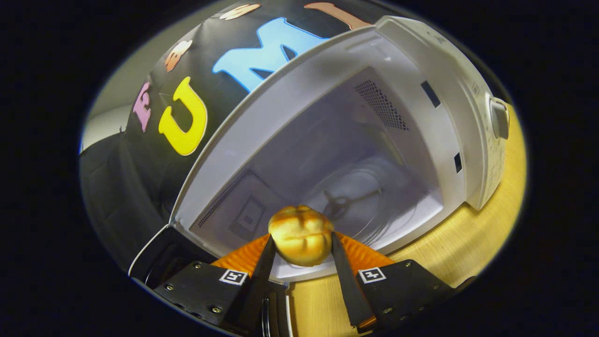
Question: If I drew a straight line from the bun seen at x=300, y=236 to the turntable seen at x=360, y=201, how long would it be (meters)? Roughly is fine. Number only.
Answer: 0.13

Question: How much deeper does the turntable seen at x=360, y=201 sit in the image than point x=299, y=223 (meters)? Roughly is fine. Number only.
Answer: 0.09

Question: In three-dimensional space, how far apart are point x=193, y=241 and point x=181, y=112 (meters)? Roughly is fine. Number only.
Answer: 0.59

Question: For my depth test, please say which of point x=193, y=265 and the bun seen at x=300, y=236 is the farther object.
Answer: bun seen at x=300, y=236

